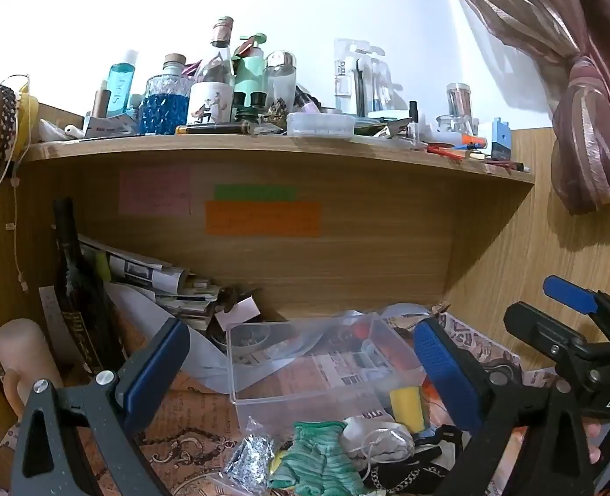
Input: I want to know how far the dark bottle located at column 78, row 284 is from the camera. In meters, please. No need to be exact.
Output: around 0.23 metres
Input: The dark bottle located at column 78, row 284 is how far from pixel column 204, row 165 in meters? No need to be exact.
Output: around 0.29 metres
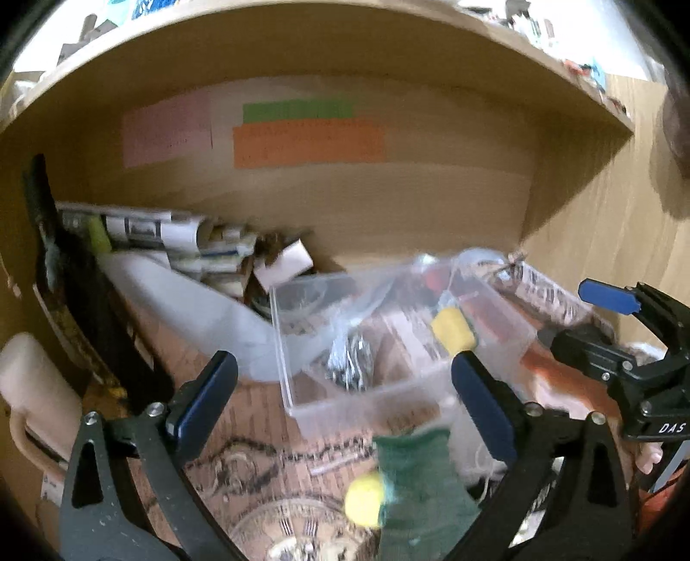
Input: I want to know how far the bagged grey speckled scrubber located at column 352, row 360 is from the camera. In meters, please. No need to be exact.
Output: around 0.26 metres
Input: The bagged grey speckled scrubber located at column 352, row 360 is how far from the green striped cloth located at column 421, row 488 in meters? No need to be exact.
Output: around 0.15 metres
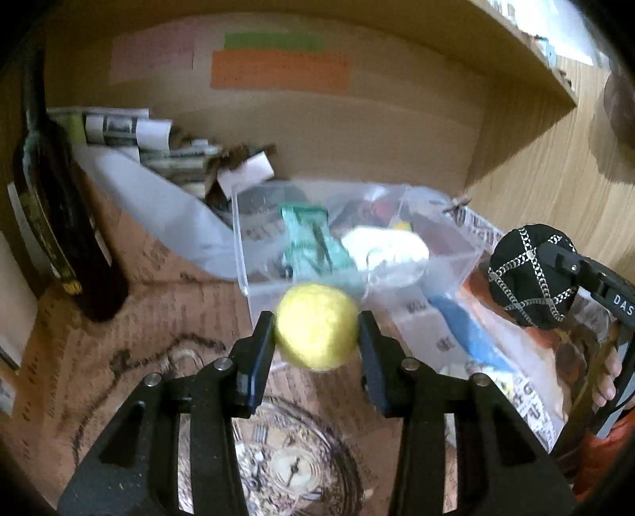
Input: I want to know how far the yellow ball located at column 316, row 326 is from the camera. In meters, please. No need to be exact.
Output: around 0.10 metres
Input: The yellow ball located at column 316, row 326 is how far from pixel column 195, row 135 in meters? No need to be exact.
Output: around 0.35 metres
